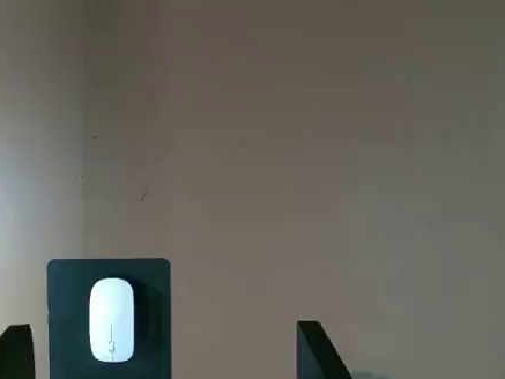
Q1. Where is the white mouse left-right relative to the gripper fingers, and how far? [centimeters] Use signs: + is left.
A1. 9.7

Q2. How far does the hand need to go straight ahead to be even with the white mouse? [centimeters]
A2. 39.4

